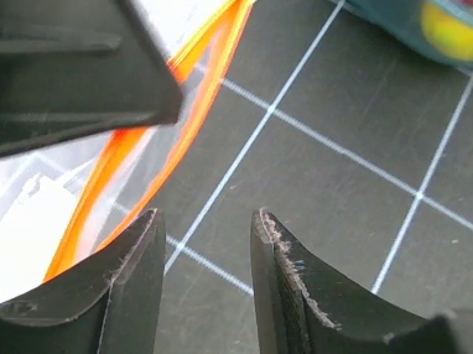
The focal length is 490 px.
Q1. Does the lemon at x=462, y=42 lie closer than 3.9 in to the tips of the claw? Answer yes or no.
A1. No

